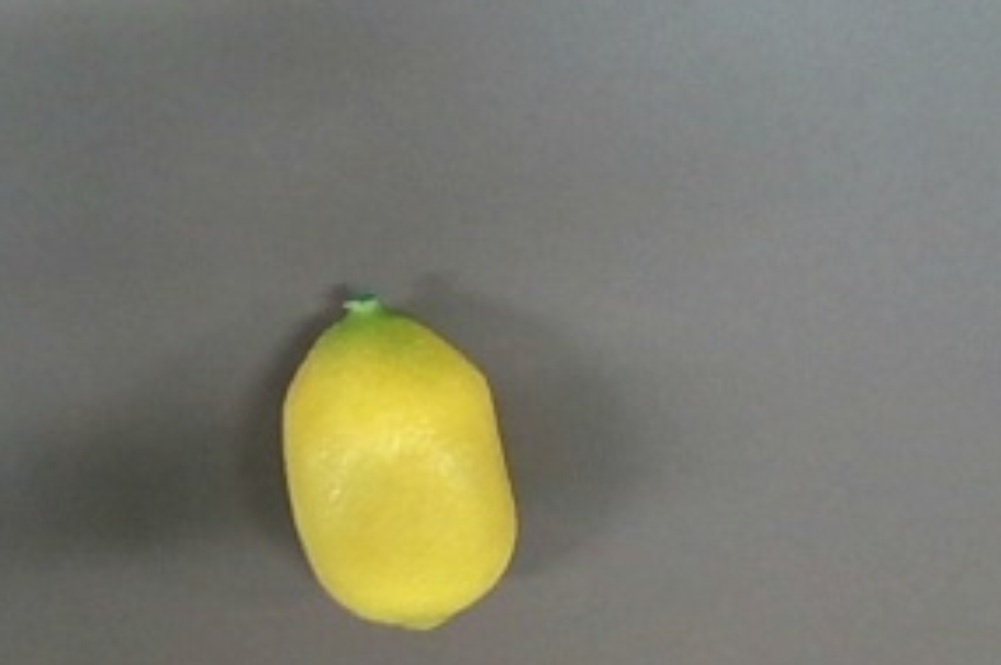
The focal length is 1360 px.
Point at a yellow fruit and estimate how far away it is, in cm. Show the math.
Position in the image: (404, 509)
Edges: (358, 298), (429, 627)
Span in pixels = √((429 - 358)² + (627 - 298)²) = 337 px
True span ≈ 9.1 cm
Distance = focal length · true span / span in pixels = 1360 · 9.1 / 337 = 36.7 cm
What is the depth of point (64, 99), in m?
0.360
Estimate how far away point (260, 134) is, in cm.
36.4
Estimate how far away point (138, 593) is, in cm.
42.3
